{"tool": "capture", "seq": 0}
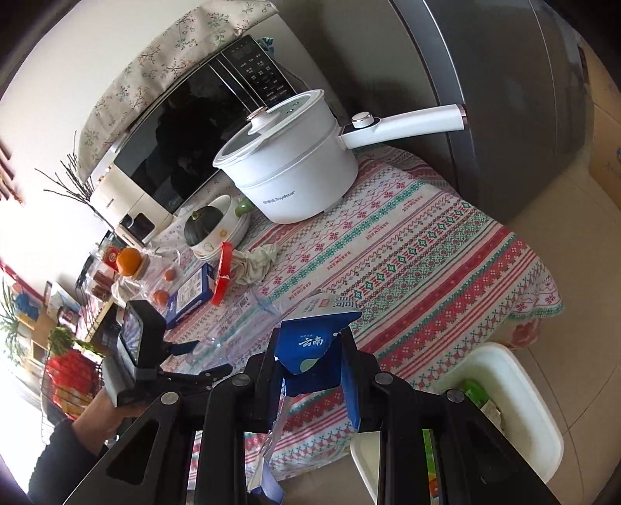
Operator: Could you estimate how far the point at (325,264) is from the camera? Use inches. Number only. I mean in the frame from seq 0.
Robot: 13.9
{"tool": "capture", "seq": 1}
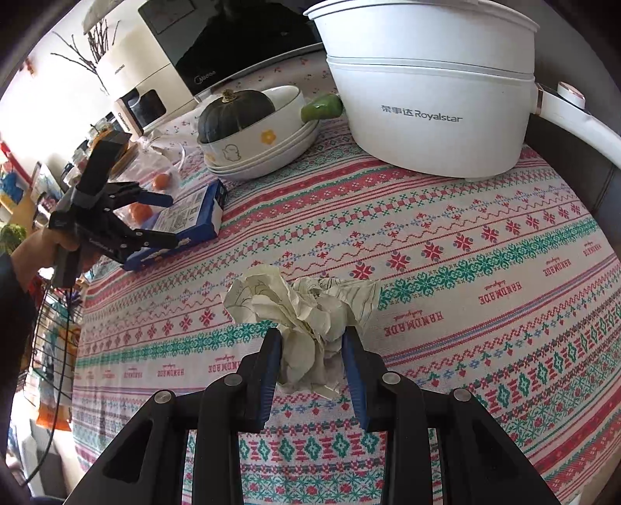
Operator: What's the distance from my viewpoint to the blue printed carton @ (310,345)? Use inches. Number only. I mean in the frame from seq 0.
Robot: 3.9
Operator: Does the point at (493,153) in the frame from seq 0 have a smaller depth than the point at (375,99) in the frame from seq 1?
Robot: No.
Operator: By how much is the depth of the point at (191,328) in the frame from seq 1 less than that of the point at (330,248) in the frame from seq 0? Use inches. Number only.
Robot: 6.5
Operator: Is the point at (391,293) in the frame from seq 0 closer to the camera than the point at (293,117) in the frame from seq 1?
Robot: No.
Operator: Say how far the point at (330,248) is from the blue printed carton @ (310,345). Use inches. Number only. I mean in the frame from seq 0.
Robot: 10.9
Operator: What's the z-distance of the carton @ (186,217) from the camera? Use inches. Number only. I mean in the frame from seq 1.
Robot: 10.1
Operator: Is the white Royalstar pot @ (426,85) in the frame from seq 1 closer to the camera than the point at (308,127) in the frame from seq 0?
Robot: Yes.
